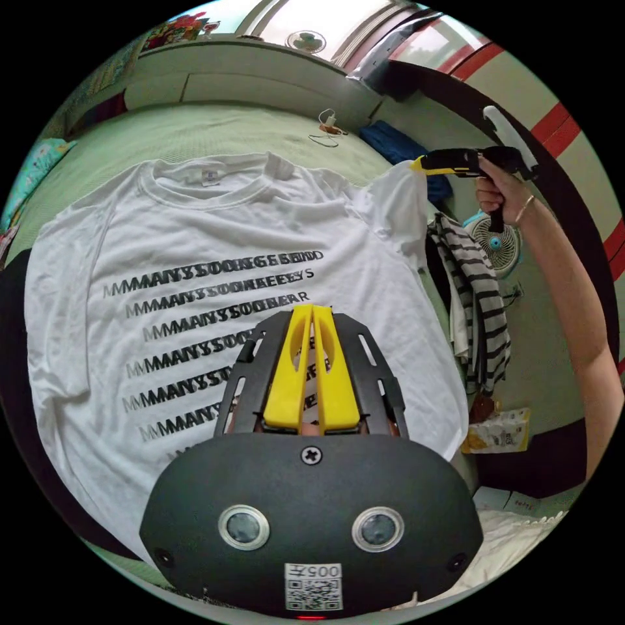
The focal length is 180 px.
Question: The spot at pixel (471, 302) or the spot at pixel (196, 239): which one is nearer the camera?
Answer: the spot at pixel (196, 239)

Question: Which one is closer to the lens, the spot at pixel (388, 303) or the spot at pixel (190, 236), in this image?
Answer: the spot at pixel (190, 236)

Question: Depth to the spot at pixel (418, 286), please. (Unit: inches)
Answer: 14.2 in

Question: distance from camera to the spot at pixel (394, 321)? (Unit: inches)
Answer: 12.0 in

Question: Judging from the image, how far is the spot at pixel (219, 231) from the spot at pixel (394, 321)? (Unit: inches)
Answer: 12.3 in

Question: Give an estimate of the distance between the spot at pixel (196, 239) and the spot at pixel (190, 236). (Unit: inches)
Answer: 0.4 in

Question: How far away does the spot at pixel (219, 231) sit from the point where this was shot? (Unit: inches)
Answer: 8.6 in

Question: So how far is the spot at pixel (418, 286) from the spot at pixel (388, 303)? (Unit: inches)
Answer: 4.6 in

